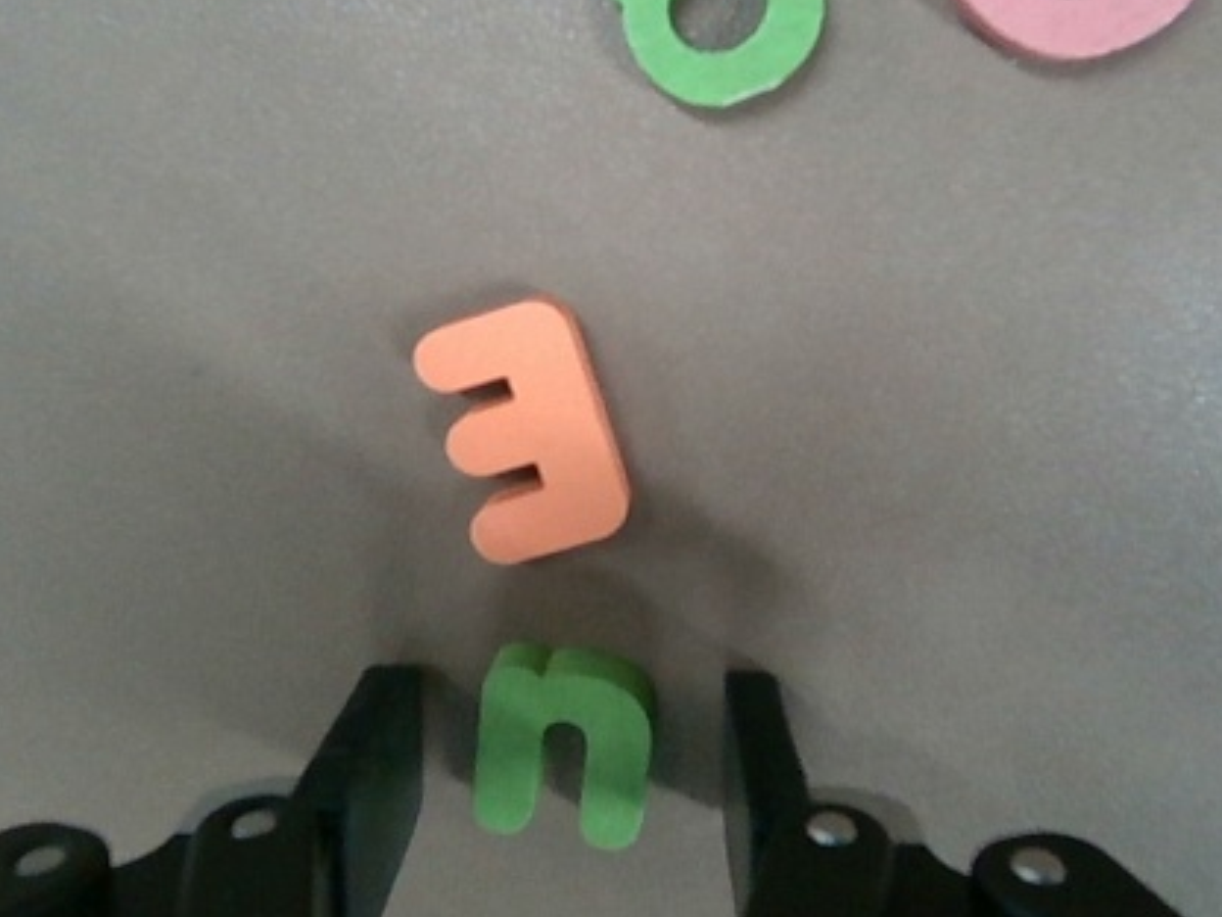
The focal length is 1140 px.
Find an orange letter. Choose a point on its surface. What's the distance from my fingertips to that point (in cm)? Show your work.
Where the fingertips would meet: at (566, 772), depth ≈ 16.4 cm
Orange letter: at (521, 345), depth ≈ 14.2 cm
Ahead = object depth − fingertip depth = 14.2 − 16.4 = -2.2 cm
Right of the fingertips ≈ -0.4 cm
Down from the fingertips ≈ -6.2 cm
Distance = √(ahead² + right² + down²) = √((-2.2)² + (-0.4)² + (-6.2)²) = 6.6 cm
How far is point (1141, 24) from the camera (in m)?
0.132
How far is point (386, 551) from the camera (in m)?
0.155
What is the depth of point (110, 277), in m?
0.152
